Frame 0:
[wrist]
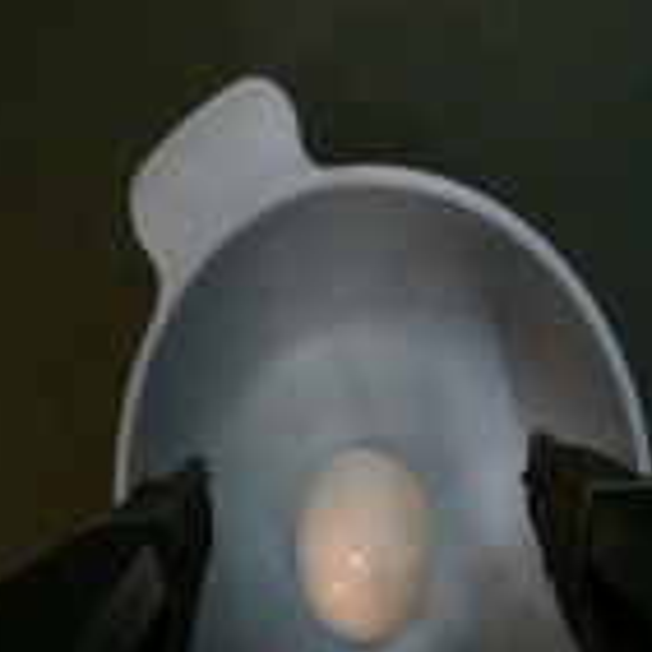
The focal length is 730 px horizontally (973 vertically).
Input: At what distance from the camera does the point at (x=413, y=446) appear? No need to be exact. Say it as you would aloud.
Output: Two hundred thirty-three millimetres.
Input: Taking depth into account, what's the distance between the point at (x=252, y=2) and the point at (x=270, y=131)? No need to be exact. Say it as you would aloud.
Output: Thirty-two millimetres.
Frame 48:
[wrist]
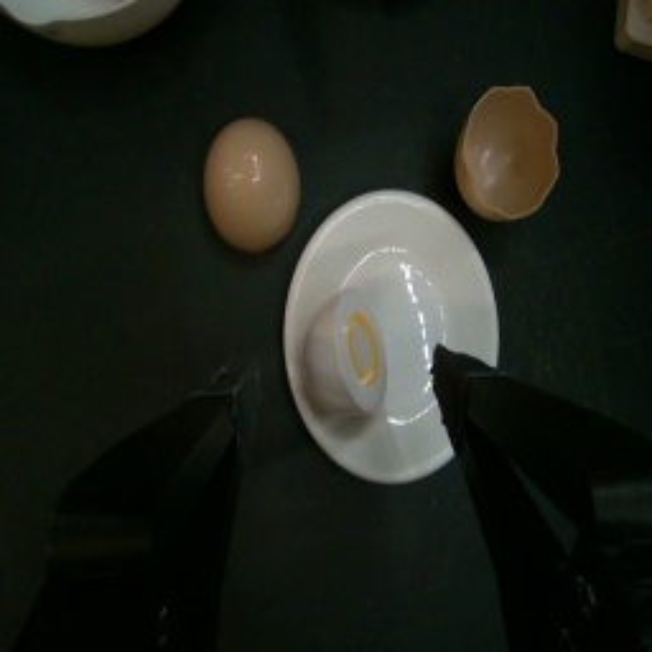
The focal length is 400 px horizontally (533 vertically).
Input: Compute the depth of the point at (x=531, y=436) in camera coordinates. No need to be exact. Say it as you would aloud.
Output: Eighty-eight millimetres.
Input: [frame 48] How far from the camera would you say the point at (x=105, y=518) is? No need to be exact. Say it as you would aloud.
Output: Seventy millimetres.
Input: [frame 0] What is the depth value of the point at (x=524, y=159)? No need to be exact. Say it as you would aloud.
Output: Two hundred thirty-eight millimetres.
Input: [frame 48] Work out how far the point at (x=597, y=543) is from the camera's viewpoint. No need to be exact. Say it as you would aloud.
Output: Seventy-one millimetres.
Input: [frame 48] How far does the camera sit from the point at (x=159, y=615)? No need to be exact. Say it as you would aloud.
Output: Seventy-two millimetres.
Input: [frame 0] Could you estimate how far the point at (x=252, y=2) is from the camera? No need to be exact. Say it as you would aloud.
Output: Two hundred forty-one millimetres.
